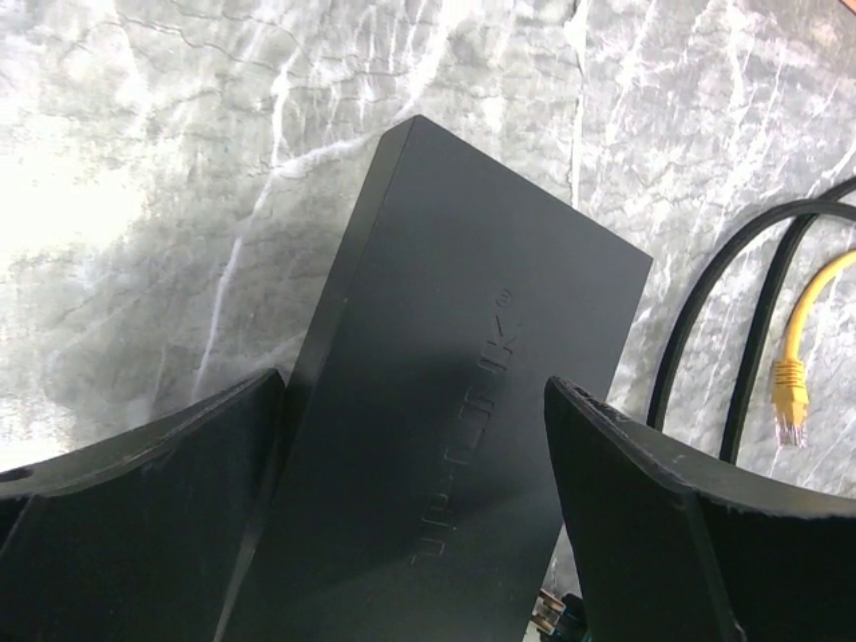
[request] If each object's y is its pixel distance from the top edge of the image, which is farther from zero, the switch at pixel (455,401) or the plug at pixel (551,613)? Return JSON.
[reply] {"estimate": "the plug"}
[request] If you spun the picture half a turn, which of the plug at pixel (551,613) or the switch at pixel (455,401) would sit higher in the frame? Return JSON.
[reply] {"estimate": "the plug"}
